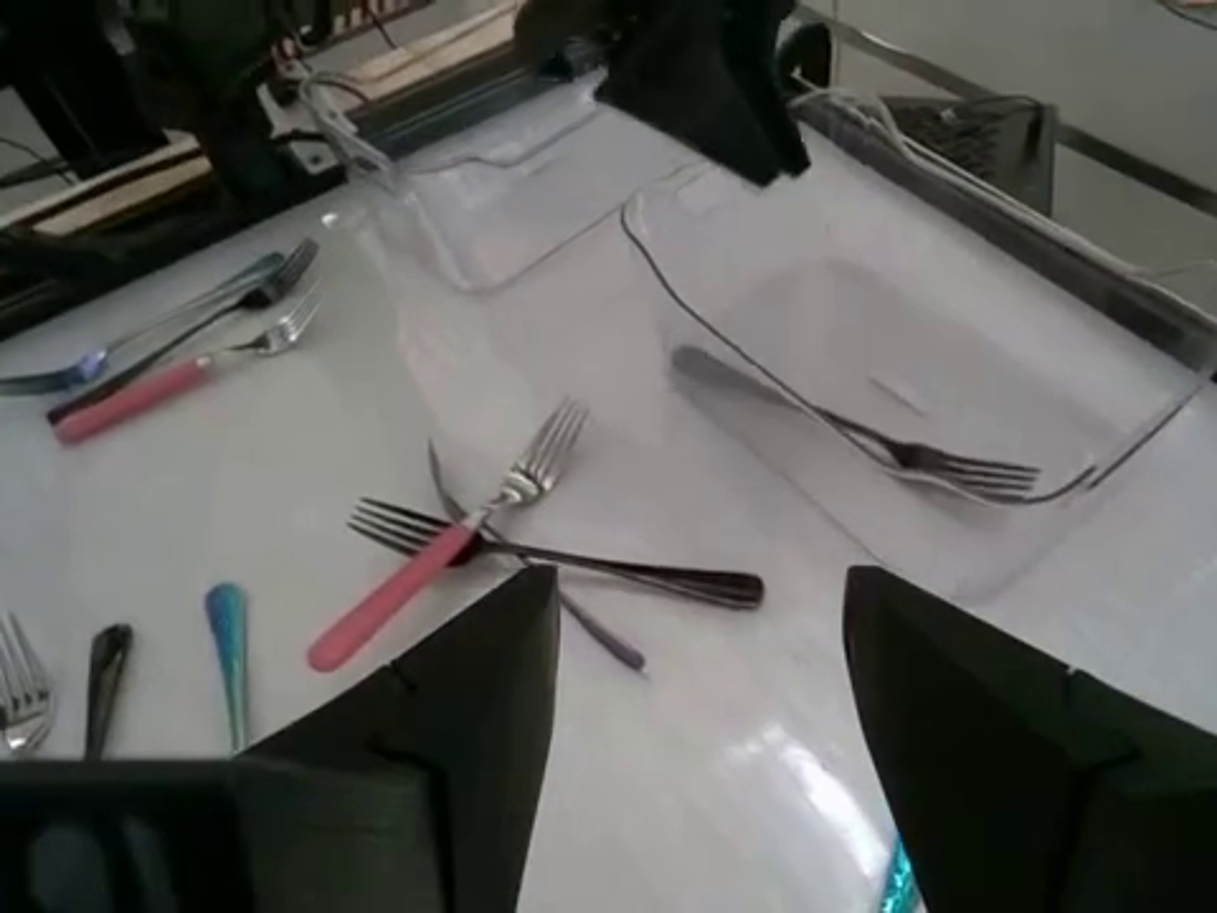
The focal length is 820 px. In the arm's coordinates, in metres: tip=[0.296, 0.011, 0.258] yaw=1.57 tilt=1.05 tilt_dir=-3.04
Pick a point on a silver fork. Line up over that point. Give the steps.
Silver fork: pixel (536, 470)
Going straight down, the gripper lands: below the picture
Gap right in the picture ≈ -0.110 m
Gap up in the picture ≈ 0.234 m
Picture right, in the arm's axes = (cos(yaw), sin(yaw)) = (cos(1.57), sin(1.57)) = (0.001, 1.000)
Picture up, in the arm's axes = (-sin(yaw), cos(yaw)) = (-1.000, 0.001)
Move = gap right * picture right + gap up * picture up = -0.110 * (0.001, 1.000) + 0.234 * (-1.000, 0.001) = (-0.234, -0.110) m
Target = tip + move = (0.296, 0.011) + (-0.234, -0.110) = (0.062, -0.099) m
Length of the move = sqrt((-0.234)^2 + (-0.110)^2) = 0.259 m
Lined up already (within 0.02 m)? 0.259 >= 0.02, so no
